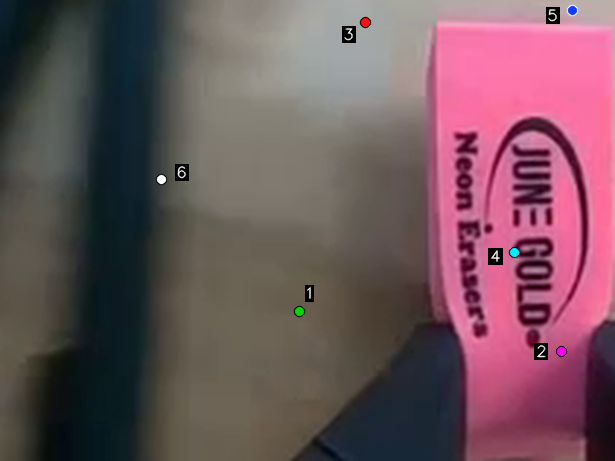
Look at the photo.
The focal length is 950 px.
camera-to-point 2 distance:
3.8 inches.
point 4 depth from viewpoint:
3.8 inches.
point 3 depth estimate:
4.5 inches.
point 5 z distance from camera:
4.5 inches.
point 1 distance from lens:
4.7 inches.
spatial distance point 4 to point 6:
1.8 inches.
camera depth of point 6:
4.6 inches.
